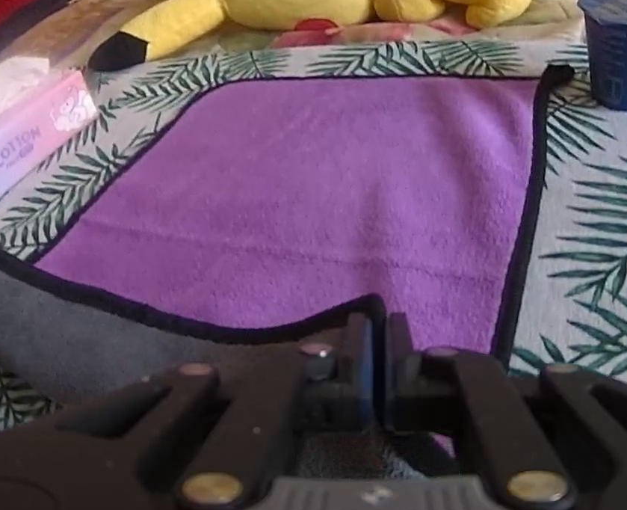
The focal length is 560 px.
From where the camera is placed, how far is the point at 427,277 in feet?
0.810

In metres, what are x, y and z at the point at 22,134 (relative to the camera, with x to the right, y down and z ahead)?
(-0.254, -0.096, 0.422)

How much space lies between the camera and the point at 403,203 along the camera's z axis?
28.7 cm

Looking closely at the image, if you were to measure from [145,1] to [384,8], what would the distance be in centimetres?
45.9

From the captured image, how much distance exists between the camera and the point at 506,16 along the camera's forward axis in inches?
19.16

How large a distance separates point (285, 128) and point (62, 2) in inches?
29.69

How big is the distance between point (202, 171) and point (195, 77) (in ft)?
0.600

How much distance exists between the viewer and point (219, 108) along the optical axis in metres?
0.426

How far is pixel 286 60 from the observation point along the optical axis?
0.472m

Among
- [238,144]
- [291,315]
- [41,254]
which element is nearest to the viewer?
[291,315]

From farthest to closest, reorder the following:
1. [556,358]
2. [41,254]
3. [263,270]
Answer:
[41,254] > [263,270] > [556,358]

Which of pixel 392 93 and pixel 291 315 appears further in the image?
pixel 392 93

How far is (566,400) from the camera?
0.073 metres

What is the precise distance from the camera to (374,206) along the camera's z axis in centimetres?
29.2

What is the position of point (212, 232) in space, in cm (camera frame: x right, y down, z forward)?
(-5.7, -1.2, 31.1)

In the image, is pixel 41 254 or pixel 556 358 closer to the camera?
pixel 556 358

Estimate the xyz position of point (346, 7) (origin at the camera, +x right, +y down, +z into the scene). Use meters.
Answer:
(0.030, -0.255, 0.531)

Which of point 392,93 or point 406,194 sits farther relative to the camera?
point 392,93

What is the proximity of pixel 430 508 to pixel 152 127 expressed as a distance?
436 millimetres

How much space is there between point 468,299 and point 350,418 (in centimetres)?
15.3

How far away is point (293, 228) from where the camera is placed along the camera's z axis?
29.6 cm

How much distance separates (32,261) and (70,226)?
37 mm

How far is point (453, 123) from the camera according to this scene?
328 mm
